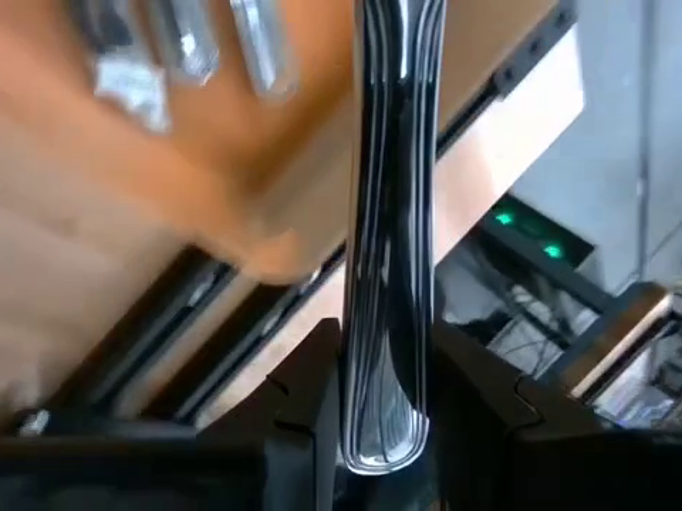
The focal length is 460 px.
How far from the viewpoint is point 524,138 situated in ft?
1.10

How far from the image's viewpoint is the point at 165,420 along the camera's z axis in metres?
0.28

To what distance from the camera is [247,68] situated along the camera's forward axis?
193 millimetres

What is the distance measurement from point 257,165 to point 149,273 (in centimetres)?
7.6

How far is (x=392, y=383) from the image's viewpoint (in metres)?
0.09

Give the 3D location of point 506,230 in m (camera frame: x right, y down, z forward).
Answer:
(0.514, -0.078, 1.423)

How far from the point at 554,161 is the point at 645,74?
58.0 cm

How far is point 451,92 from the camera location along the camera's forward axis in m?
0.21

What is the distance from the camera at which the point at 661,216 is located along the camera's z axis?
3.15m

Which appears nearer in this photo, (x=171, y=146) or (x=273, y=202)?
(x=171, y=146)

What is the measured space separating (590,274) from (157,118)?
1734mm

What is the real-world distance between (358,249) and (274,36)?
141 millimetres

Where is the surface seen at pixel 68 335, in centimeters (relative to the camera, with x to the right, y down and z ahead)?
(-13.2, 3.9, 22.1)

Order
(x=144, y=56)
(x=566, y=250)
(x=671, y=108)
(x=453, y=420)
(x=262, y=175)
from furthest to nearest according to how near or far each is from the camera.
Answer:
(x=671, y=108)
(x=566, y=250)
(x=262, y=175)
(x=144, y=56)
(x=453, y=420)

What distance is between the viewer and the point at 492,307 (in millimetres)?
2081

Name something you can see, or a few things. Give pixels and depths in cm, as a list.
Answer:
- silver metal utensil (392, 226): 8.3 cm

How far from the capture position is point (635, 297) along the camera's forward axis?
997mm

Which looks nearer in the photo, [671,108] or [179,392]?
[179,392]
